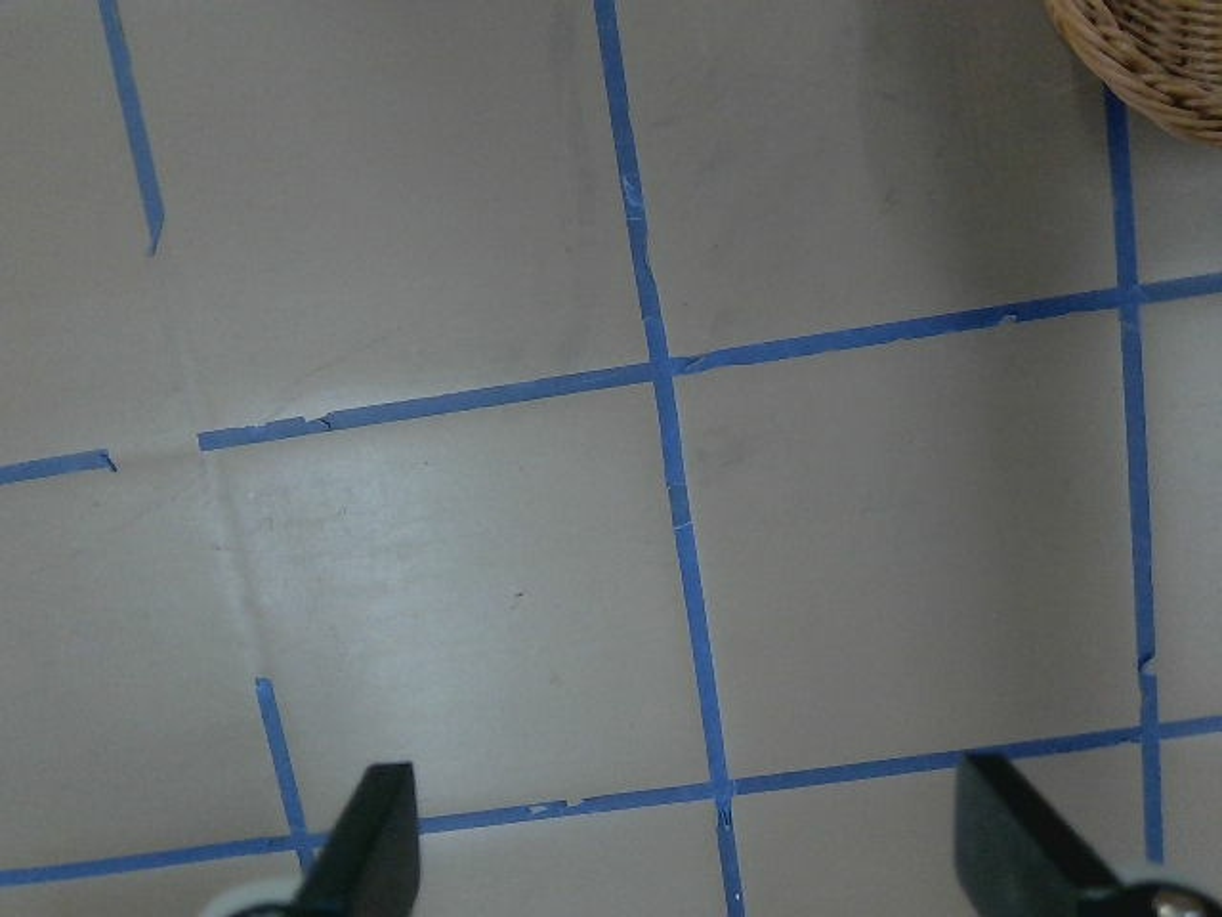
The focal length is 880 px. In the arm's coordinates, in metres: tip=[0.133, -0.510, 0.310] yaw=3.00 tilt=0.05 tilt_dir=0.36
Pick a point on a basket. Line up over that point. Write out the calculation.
Basket: at (1159, 81)
Where the gripper would land: (667, 498)
Offset right in the image ≈ 0.199 m
Offset up in the image ≈ 0.184 m
Image right, in the arm's axes = (cos(yaw), sin(yaw)) = (cos(3.00), sin(3.00)) = (-0.990, 0.141)
Image up, in the arm's axes = (-sin(yaw), cos(yaw)) = (-0.141, -0.990)
Move = offset right × image right + offset up × image up = 0.199 × (-0.990, 0.141) + 0.184 × (-0.141, -0.990) = (-0.223, -0.154) m
Target = tip + move = (0.133, -0.510) + (-0.223, -0.154) = (-0.090, -0.664) m
Length of the move = √((-0.223)² + (-0.154)²) = 0.271 m
Lined up before the move (within 0.02 m)? 0.271 ≥ 0.02, so no
